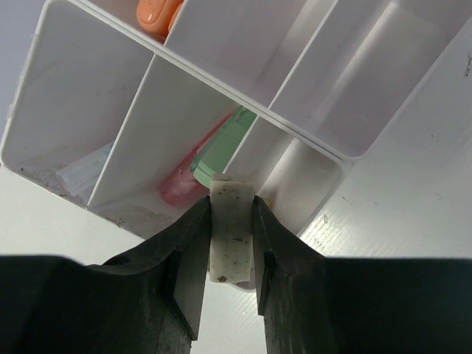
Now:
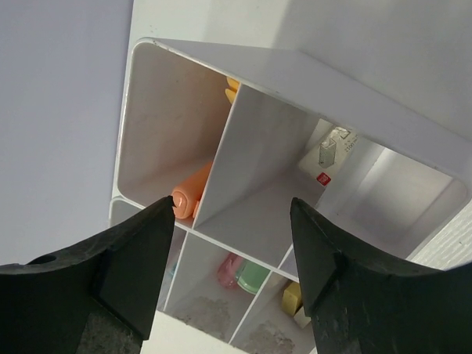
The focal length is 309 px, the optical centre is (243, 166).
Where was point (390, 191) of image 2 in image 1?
[368, 86]
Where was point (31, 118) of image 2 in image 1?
out of view
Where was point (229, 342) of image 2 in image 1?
hidden
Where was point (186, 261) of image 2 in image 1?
[138, 119]
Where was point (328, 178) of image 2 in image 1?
hidden
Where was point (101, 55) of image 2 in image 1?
out of view
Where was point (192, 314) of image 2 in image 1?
[127, 218]
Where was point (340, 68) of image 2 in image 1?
out of view
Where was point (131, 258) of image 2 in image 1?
on the gripper
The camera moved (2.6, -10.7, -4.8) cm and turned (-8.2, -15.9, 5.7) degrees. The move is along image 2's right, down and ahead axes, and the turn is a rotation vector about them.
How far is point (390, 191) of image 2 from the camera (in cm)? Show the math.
In image 1: (368, 86)
Lens distortion: small
With the camera's turn undone = (368, 86) rotated by (8.2, 15.9, -5.7) degrees = (482, -3)
Disparity in y = -3 - 191 = -194 px
Pixels from centre = -3 - 166 = -169 px
Depth = (focal length * move down - pixels from centre * move ahead) / disparity = (309 * (-10.7) - (-169) * (-4.8)) / (-194) = (-3306.3 - 811.2) / (-194) = -4117.5 / (-194) = 21.2 cm
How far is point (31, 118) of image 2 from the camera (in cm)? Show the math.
In image 1: out of view, so can't triangulate
Depth ~ 32.8 cm
